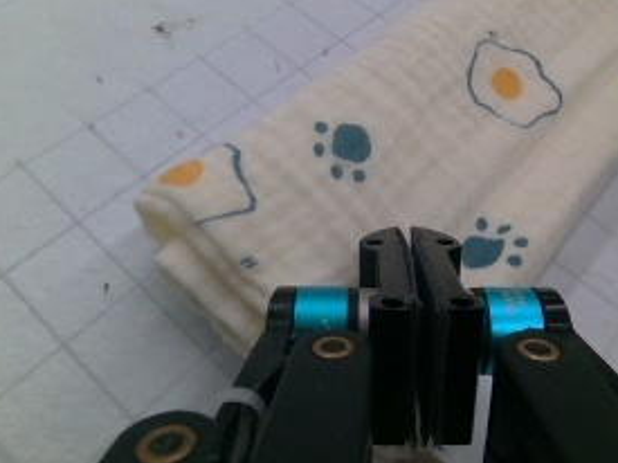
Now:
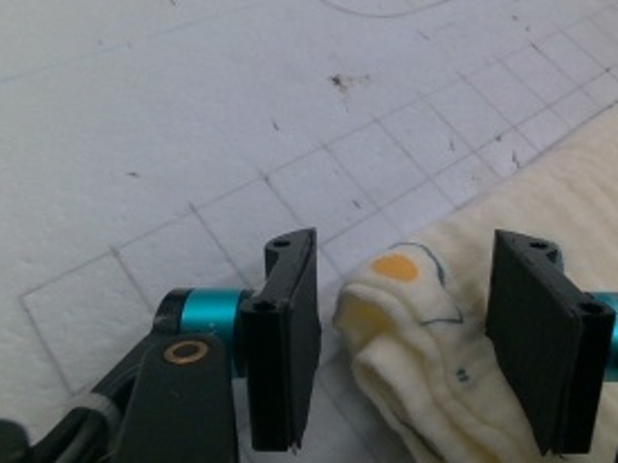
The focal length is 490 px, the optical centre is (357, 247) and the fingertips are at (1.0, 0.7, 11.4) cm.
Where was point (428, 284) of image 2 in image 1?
[211, 181]
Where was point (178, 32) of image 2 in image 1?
out of view
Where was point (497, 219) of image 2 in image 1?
[301, 111]
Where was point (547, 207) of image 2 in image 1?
[352, 96]
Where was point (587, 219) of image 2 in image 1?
[392, 102]
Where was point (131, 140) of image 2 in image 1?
out of view
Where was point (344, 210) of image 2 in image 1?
[169, 141]
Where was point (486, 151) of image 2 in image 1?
[312, 66]
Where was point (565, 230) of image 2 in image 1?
[370, 114]
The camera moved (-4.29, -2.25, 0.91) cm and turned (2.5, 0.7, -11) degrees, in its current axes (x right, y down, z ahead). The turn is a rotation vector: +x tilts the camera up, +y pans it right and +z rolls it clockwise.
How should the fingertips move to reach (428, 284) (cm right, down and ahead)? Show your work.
Match in image 1: (211, 181)
Lens distortion: small
With the camera's turn undone = (211, 181) rotated by (-2.5, -0.7, 11) degrees = (219, 175)
Shift in x = 219 - 428 = -209 px
Pixels from centre = 219 - 357 = -138 px
Depth = (focal length * move right - pixels from centre * move ahead) / shift = (490 * (-4.29) - (-138) * 0.91) / (-209) = (-2102.1 - (-125.58)) / (-209) = -1976.52 / (-209) = 9.5 cm
Right of the camera = (x - centre x) * depth / focal length = (428 - 357) * 9.5 / 490 = 1.4 cm
Down from the camera = (y - centre y) * depth / focal length = (284 - 247) * 9.5 / 490 = 0.7 cm
From the fingertips = (right, down, depth) - fingertips = (1.4, 0.7, 9.5) - (1.0, 0.7, 11.4) = (0.4, 0.0, -1.9) cm
Is that point where the fingertips would close? yes
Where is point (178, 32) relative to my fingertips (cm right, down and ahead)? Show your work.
Match in image 1: out of view, so can't triangulate
Depth by eye: about 14.3 cm
Right of the camera = (x - centre x) * depth / focal length = (178 - 357) * 14.3 / 490 = -5.2 cm
Down from the camera = (y - centre y) * depth / focal length = (32 - 247) * 14.3 / 490 = -6.3 cm
From the fingertips = (right, down, depth) - fingertips = (-5.2, -6.3, 14.3) - (1.0, 0.7, 11.4) = (-6.2, -7.0, 2.9) cm
Is that point where the fingertips would close? no
